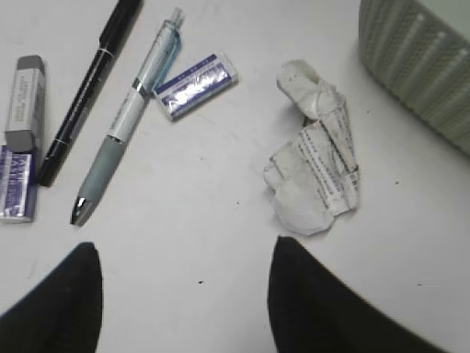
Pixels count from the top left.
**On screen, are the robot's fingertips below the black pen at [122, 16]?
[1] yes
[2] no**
[1]

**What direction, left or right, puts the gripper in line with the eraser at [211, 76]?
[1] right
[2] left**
[1]

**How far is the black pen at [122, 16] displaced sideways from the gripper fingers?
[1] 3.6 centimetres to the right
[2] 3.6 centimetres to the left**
[2]

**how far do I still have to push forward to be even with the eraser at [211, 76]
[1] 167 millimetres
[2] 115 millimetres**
[1]

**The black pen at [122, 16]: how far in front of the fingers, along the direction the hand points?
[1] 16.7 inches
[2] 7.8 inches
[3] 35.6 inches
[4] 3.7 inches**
[2]

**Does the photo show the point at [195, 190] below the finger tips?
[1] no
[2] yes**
[1]

